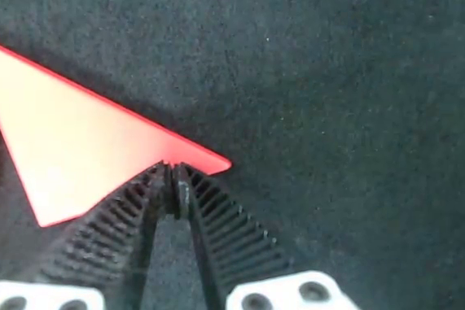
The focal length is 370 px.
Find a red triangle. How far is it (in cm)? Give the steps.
Location: (76, 145)
Edge pixels: (37, 220), (99, 96)
Apparent span = √((99 − 37)² + (220 − 96)²) = 139 px
True span ≈ 4.9 cm
Depth = focal length × true span ÷ apparent span = 370 × 4.9 ÷ 139 = 13.0 cm
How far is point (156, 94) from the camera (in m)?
0.129
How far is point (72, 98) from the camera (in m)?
0.122
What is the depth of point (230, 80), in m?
0.128
